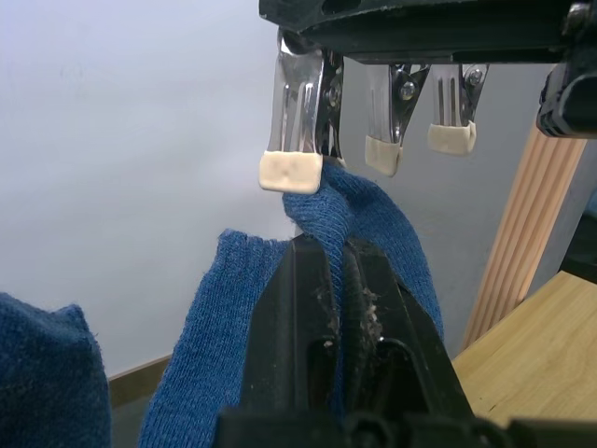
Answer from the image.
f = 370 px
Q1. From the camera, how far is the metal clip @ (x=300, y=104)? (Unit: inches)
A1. 4.4 inches.

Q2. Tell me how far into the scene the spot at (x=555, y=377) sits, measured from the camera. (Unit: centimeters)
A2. 27.4 centimeters.

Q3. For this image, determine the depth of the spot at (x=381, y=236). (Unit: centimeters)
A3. 11.6 centimeters.

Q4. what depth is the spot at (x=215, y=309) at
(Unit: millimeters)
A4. 105 millimeters.

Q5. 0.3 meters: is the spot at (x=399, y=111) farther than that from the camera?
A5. No.

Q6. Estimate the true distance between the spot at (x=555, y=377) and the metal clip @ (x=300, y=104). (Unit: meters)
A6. 0.294 meters.

